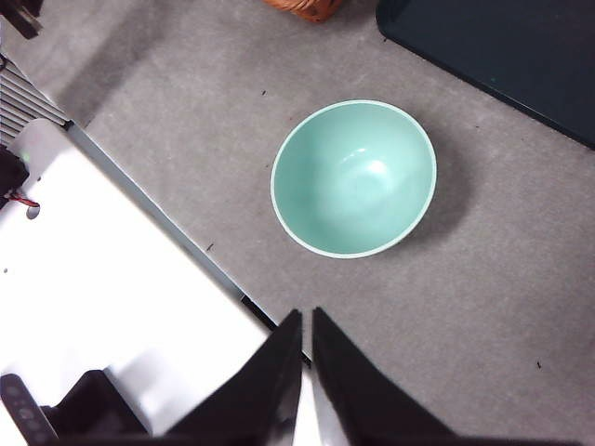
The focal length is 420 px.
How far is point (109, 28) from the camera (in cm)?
50.3
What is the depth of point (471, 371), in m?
0.293
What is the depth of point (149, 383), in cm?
36.8
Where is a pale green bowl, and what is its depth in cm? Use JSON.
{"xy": [354, 174], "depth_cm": 35.2}
